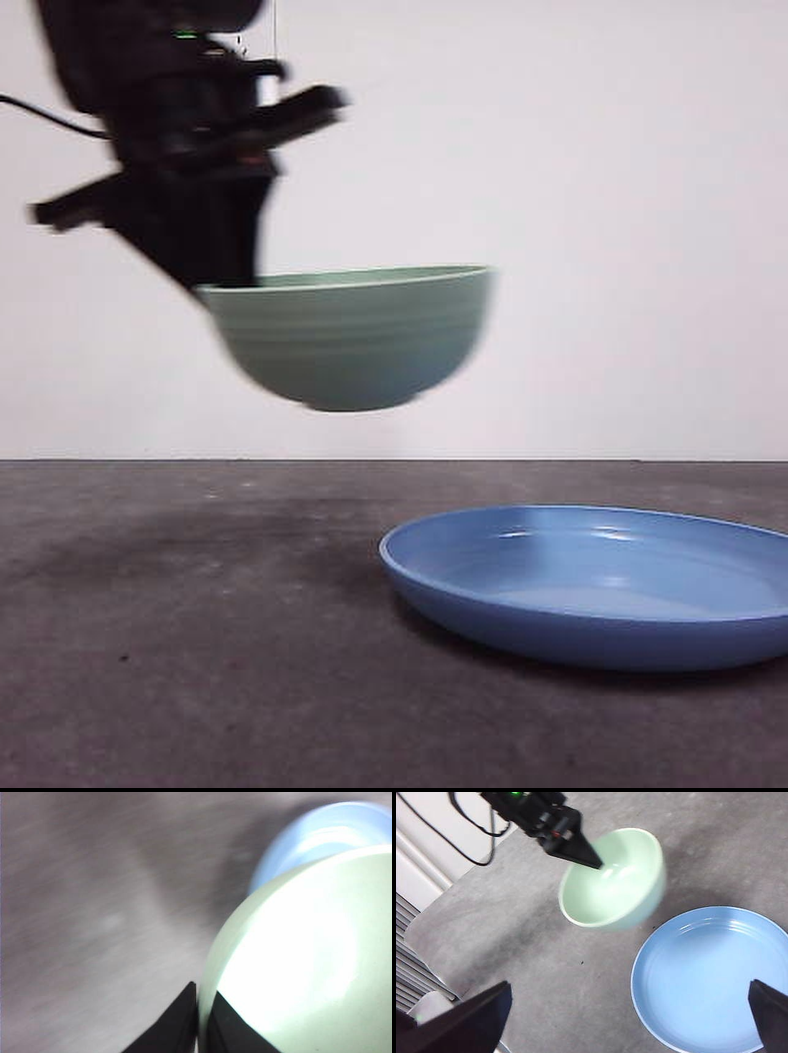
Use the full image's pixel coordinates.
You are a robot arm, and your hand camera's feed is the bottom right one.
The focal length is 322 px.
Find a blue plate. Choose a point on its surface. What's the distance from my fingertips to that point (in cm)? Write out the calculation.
Where the fingertips would meet: at (632, 990), depth ≈ 12.3 cm
Blue plate: at (716, 982), depth ≈ 39.5 cm
Forward = object depth - fingertip depth = 39.5 - 12.3 = 27.2 cm
Right of the fingertips ≈ 10.5 cm
Down from the fingertips ≈ 5.5 cm
Straight-line distance = √(forward² + right² + down²) = √(27.2² + 10.5² + 5.5²) = 29.7 cm
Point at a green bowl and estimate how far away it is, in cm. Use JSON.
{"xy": [613, 883], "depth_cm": 45.7}
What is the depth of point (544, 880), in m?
0.665
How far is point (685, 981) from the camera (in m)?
0.408
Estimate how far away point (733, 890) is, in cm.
48.1
